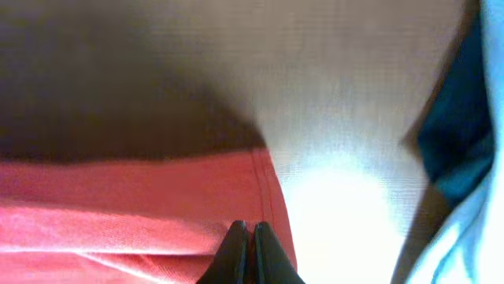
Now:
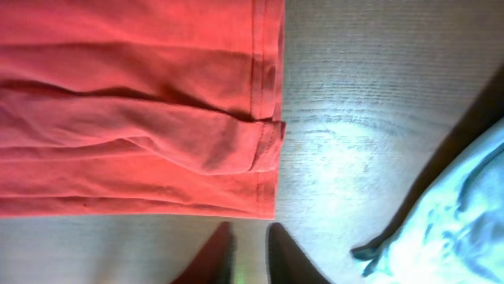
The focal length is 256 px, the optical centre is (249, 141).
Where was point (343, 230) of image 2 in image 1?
out of view
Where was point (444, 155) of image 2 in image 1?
[404, 265]
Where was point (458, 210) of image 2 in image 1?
out of view
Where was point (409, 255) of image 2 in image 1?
out of view
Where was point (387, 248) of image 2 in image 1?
out of view
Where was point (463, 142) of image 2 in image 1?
[415, 254]
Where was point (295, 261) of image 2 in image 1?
on the gripper
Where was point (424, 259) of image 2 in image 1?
out of view
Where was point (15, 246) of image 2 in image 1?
out of view
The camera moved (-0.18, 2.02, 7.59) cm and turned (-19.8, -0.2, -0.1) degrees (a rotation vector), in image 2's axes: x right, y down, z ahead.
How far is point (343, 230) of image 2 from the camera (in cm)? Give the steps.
In image 1: out of view, so can't triangulate
Depth ~ 26.7 cm
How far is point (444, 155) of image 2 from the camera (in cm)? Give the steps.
In image 1: (404, 265)
Lens distortion: small
Corrected for the turn = (404, 265) rotated by (19.8, 0.2, 0.1) degrees = (390, 168)
Disparity in x = 390 - 444 = -54 px
Pixels from centre = 390 - 249 = 141 px
Depth = (focal length * move right - pixels from centre * move ahead) / disparity = (256 * (-0.18) - 141 * 7.59) / (-54) = (-46.08 - 1070.19) / (-54) = -1116.27 / (-54) = 20.7 cm
